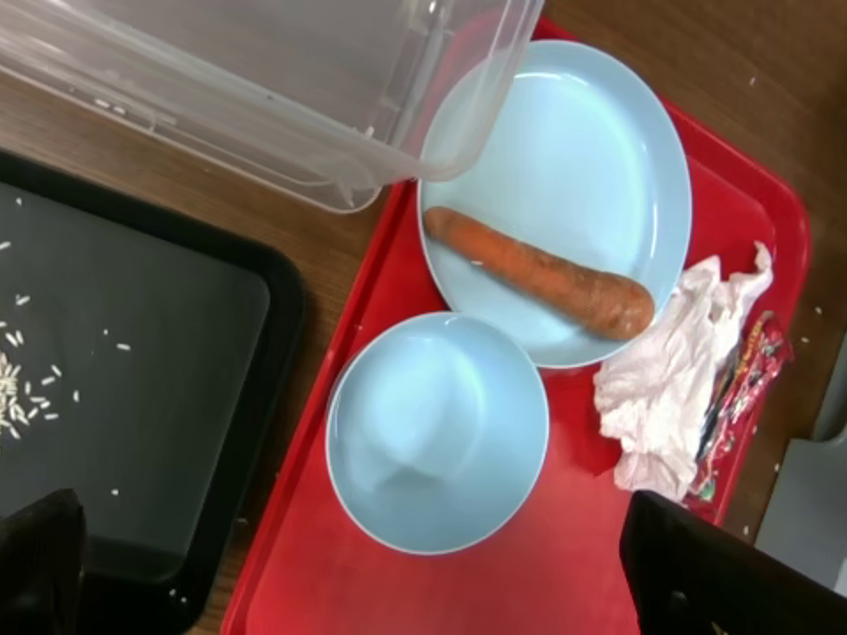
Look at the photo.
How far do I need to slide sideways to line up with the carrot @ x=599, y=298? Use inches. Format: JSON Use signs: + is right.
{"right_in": 5.2}
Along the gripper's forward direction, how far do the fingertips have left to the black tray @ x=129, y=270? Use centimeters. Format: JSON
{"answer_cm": 18.6}
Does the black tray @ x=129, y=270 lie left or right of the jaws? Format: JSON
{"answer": "left"}
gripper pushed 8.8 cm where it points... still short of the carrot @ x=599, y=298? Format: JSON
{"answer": true}
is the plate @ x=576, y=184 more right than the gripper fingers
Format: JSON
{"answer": true}
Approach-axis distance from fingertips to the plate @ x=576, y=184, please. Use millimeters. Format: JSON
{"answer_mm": 276}
